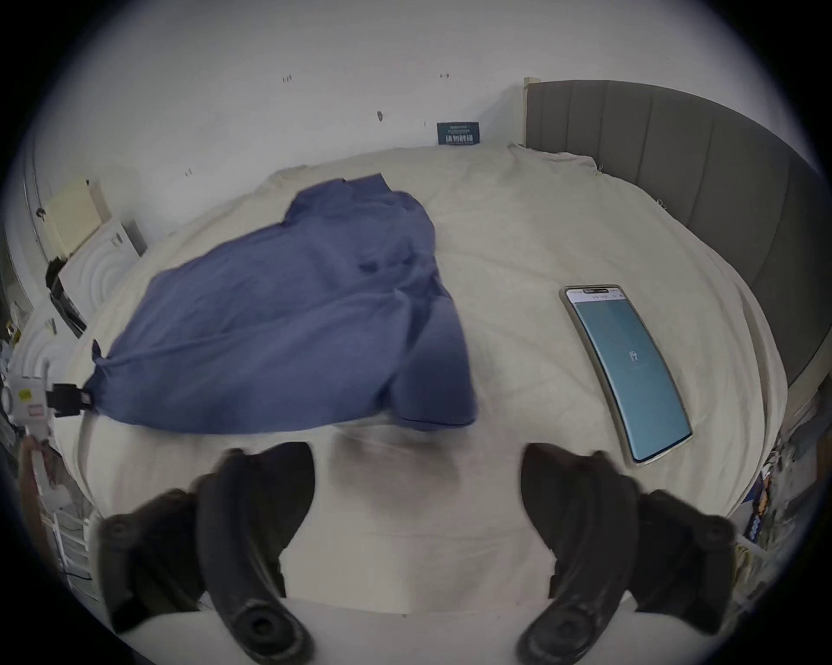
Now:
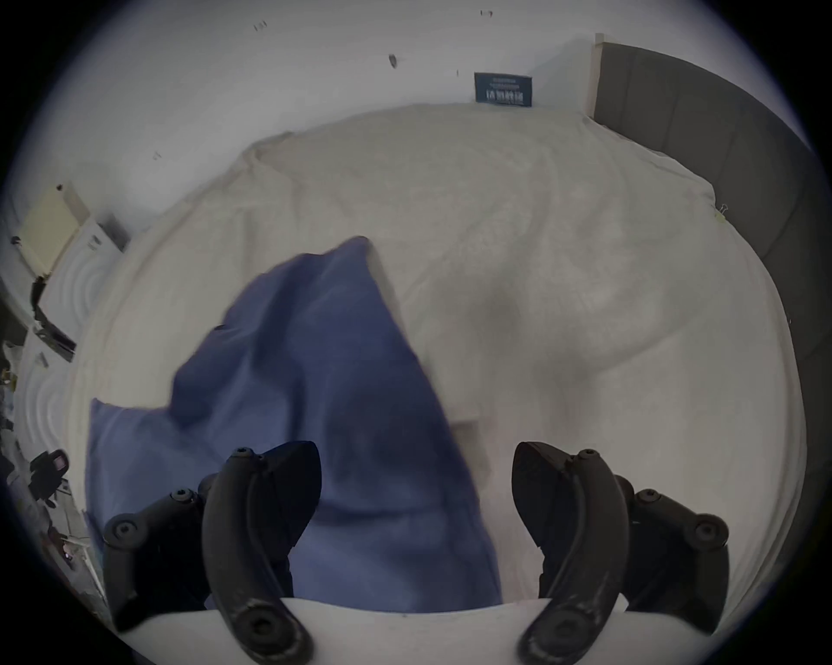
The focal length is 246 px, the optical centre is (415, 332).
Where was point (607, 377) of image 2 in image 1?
[475, 210]
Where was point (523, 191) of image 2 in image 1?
[449, 176]
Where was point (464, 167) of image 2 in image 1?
[422, 173]
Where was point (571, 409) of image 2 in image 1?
[457, 216]
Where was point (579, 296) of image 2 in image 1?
[464, 196]
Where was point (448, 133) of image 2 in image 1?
[416, 162]
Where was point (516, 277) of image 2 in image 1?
[437, 195]
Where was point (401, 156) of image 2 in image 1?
[389, 172]
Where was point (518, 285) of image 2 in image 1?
[437, 196]
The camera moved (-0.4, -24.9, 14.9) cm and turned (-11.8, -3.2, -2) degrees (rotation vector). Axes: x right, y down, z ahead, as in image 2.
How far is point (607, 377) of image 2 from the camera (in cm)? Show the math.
Match in image 1: (475, 210)
Lens distortion: too large to triangulate
Depth ≈ 11.2 cm
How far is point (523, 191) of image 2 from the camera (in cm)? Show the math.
Match in image 1: (449, 176)
Lens distortion: too large to triangulate
Depth ≈ 19.9 cm
